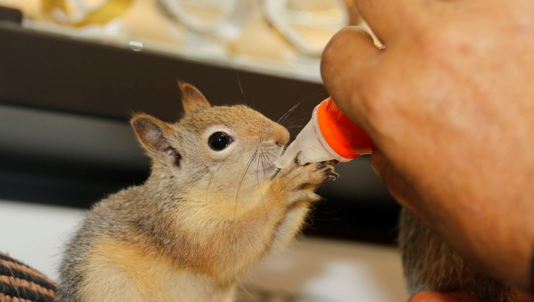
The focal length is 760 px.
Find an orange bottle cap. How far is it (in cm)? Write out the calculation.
Position in the image: (341, 131)
Edges: (318, 105), (362, 154)
Size in pixels = √((362 − 318)² + (154 − 105)²) = 66 px
Actual size ≈ 2.3 cm
Depth = focal length × actual size ÷ size in pixels = 760 × 2.3 ÷ 66 = 26.5 cm
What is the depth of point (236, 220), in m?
0.32
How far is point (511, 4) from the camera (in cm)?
22.0
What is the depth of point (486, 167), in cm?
21.2
